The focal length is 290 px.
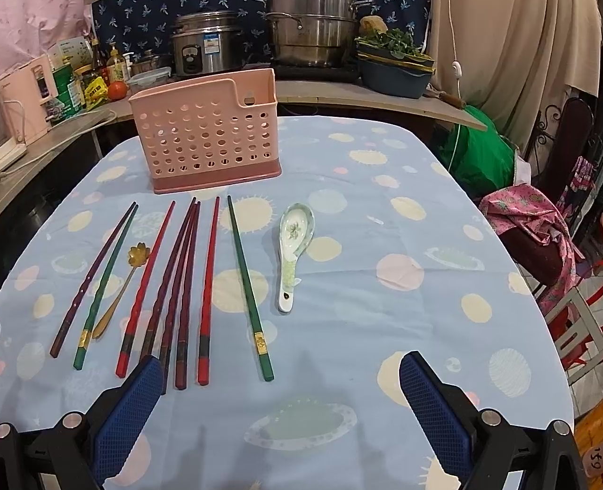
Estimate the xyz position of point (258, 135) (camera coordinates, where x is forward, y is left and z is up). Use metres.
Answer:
(0.358, 0.053, 0.143)

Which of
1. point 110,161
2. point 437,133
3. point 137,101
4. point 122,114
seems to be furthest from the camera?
point 437,133

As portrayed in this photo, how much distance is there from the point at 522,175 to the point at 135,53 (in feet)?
5.526

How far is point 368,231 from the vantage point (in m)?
0.314

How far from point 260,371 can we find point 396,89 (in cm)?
81.5

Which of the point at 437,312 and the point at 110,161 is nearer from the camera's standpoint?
the point at 437,312

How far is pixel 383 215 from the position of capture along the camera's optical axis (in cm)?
33.6

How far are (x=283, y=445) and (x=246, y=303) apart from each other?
0.124 metres

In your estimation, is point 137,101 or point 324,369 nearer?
point 324,369

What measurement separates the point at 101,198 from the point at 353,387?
0.442 m

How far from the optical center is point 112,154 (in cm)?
52.0

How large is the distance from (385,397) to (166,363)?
0.169 metres

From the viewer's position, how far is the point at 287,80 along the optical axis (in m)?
0.799

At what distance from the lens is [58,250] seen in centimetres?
29.3

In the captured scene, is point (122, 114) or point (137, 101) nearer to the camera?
point (137, 101)

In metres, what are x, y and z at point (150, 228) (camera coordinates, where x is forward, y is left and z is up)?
(0.320, 0.182, 0.023)

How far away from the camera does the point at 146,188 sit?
0.393m

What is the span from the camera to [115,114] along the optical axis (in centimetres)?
61.0

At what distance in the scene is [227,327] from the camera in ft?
0.742

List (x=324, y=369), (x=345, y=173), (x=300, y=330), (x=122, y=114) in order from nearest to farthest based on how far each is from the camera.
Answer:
(x=324, y=369), (x=300, y=330), (x=345, y=173), (x=122, y=114)

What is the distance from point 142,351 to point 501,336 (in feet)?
1.045

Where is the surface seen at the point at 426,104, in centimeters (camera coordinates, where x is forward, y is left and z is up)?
(72.8, -36.6, 41.6)

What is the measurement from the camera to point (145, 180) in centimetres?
41.2
